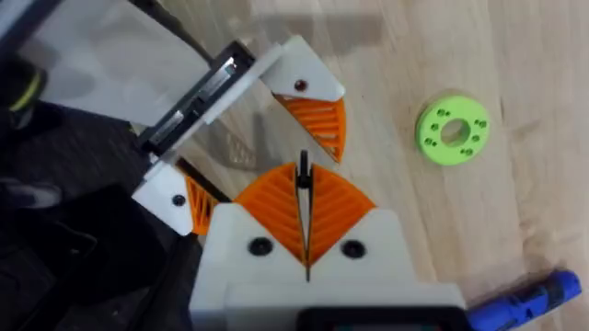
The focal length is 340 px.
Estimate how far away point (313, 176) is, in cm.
18.1
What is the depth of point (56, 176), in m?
1.303
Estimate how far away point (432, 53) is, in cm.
40.3
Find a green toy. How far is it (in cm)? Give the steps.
Location: (455, 110)
Endpoints: (416, 130), (489, 130)
Apparent size = 489 - 416 = 73 px
Actual size: about 9.1 cm
Depth = focal length * actual size / apparent size = 340 * 9.1 / 73 = 42.4 cm
